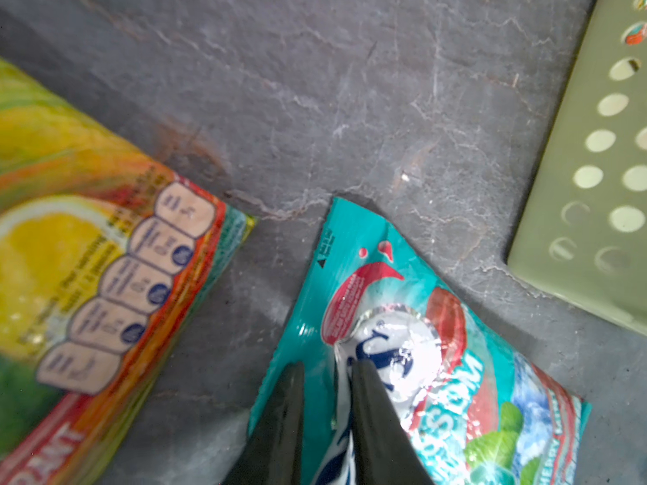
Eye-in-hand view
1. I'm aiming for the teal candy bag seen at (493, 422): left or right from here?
Right
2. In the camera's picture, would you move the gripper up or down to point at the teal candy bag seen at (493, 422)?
Down
